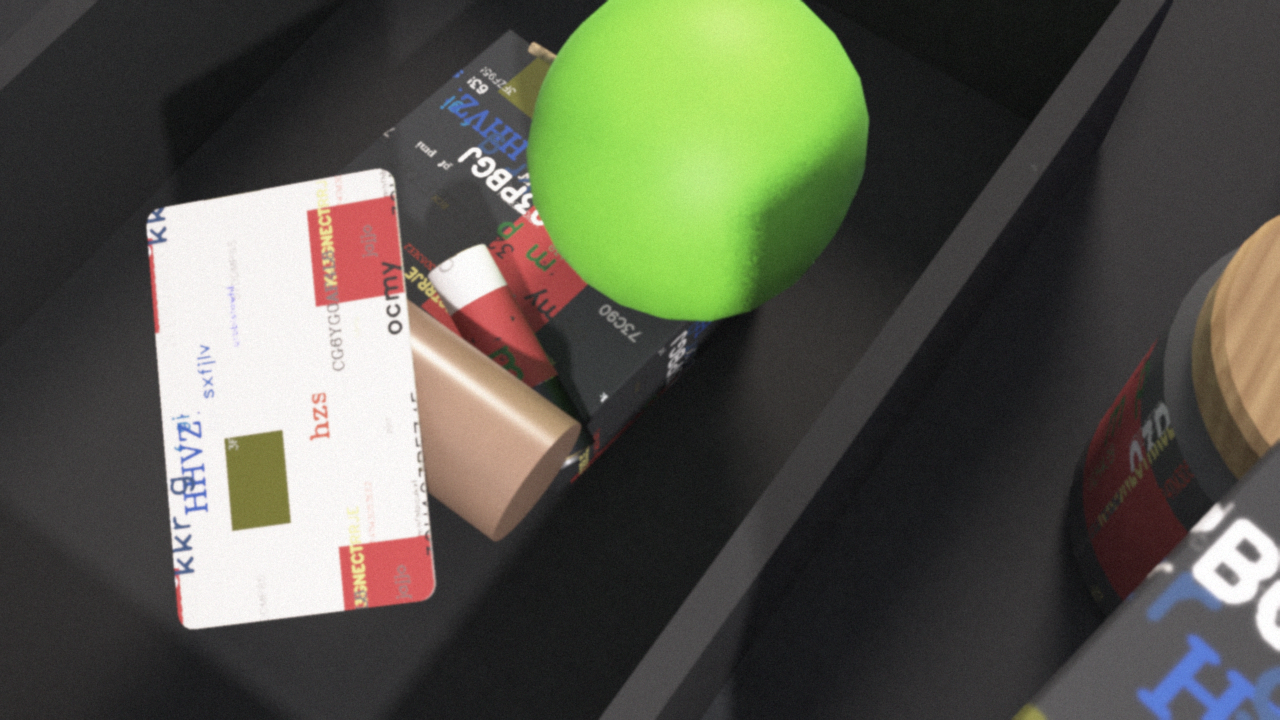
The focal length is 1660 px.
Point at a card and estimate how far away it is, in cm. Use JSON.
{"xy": [289, 402], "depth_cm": 33.0}
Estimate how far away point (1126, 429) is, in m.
0.352
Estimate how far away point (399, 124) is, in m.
0.405
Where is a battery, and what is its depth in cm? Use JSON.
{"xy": [501, 329], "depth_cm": 35.6}
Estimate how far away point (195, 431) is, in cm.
33.4
